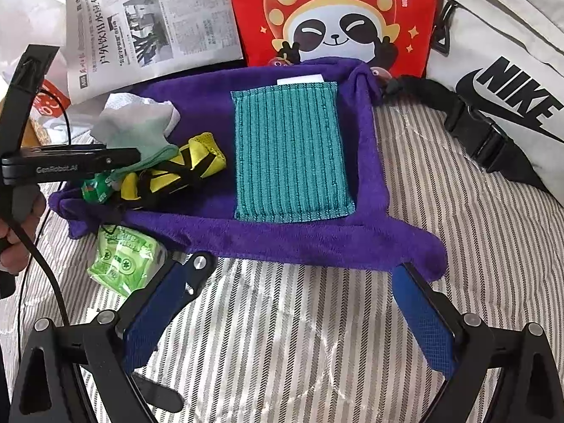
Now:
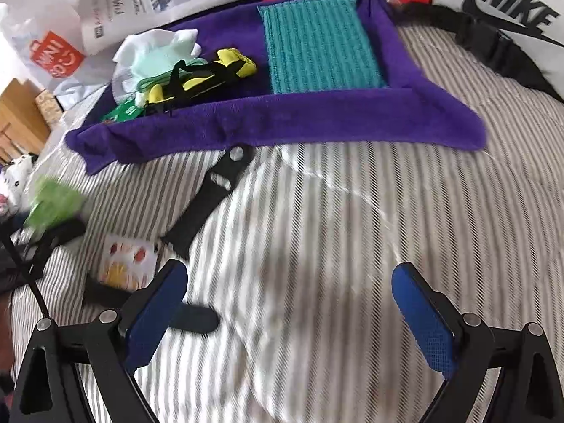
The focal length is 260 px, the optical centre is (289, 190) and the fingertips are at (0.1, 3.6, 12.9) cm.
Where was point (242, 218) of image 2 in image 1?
[202, 325]
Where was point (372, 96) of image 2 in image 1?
[328, 231]
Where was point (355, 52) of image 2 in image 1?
[324, 163]
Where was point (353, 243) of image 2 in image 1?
[293, 363]
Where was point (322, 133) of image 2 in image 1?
[278, 257]
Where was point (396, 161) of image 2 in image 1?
[347, 289]
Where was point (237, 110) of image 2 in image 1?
[200, 229]
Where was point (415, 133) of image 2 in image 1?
[370, 263]
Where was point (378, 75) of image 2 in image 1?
[344, 193]
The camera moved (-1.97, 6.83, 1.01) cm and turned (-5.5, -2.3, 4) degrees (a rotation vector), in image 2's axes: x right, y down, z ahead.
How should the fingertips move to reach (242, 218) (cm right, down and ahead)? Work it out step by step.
Match in image 1: (202, 325)
Lens distortion: too large to triangulate
Estimated depth: about 16.4 cm
Right of the camera = (x - centre x) * depth / focal length = (242 - 289) * 16.4 / 260 = -3.0 cm
Down from the camera = (y - centre y) * depth / focal length = (218 - 190) * 16.4 / 260 = 1.8 cm
Offset = (right, down, depth) - fingertips = (-3.0, 1.8, 16.4) - (0.1, 3.6, 12.9) = (-3.1, -1.8, 3.5) cm
If I closed now, would that point be between the fingertips? no
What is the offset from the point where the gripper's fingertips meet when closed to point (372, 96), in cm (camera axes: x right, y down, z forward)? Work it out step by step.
Match in image 1: (328, 231)
Lens distortion: too large to triangulate
Estimated depth: about 14.7 cm
Right of the camera: about 5.1 cm
Down from the camera: about -5.8 cm
Offset = (right, down, depth) - fingertips = (5.1, -5.8, 14.7) - (0.1, 3.6, 12.9) = (5.0, -9.4, 1.8) cm
If I closed now, would that point be between the fingertips? no
